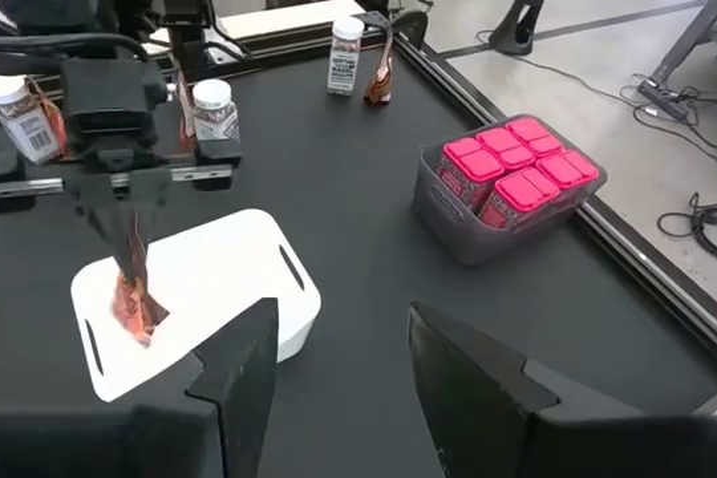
If a grasp were aimed at the exact centre of this view, on which side of the gripper would the packet at (134,295) be, left or right?
left

Rotate the picture 90 degrees clockwise: which edge, top or bottom, is the packet at (134,295) now closer to?
top

